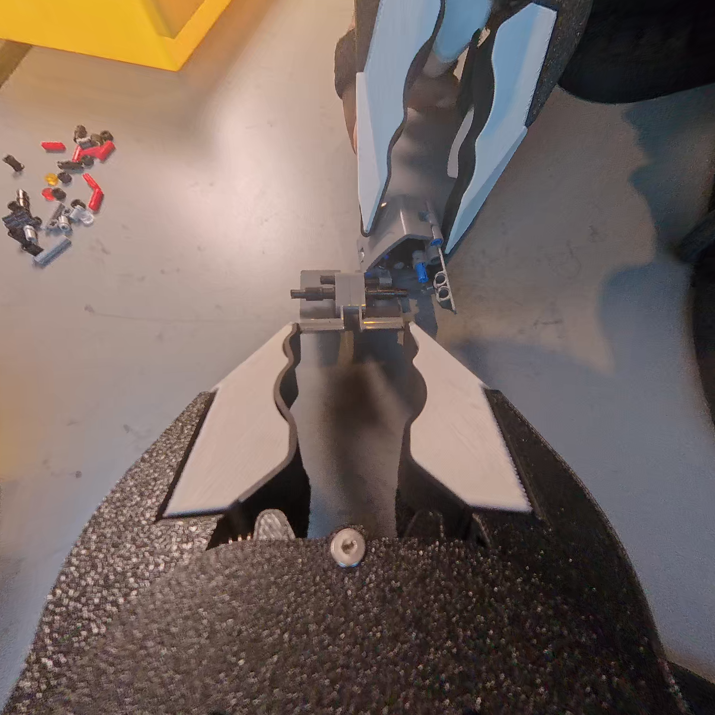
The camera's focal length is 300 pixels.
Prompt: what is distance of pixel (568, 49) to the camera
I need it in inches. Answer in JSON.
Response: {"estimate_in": 5}

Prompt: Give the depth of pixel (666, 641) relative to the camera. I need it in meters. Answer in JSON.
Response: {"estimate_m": 0.12}

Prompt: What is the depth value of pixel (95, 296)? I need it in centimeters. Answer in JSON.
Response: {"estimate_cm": 19}

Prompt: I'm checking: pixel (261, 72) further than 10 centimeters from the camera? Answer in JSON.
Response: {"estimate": true}

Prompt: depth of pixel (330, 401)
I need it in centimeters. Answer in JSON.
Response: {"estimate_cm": 16}

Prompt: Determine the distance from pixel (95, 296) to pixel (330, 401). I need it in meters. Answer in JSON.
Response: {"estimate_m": 0.17}

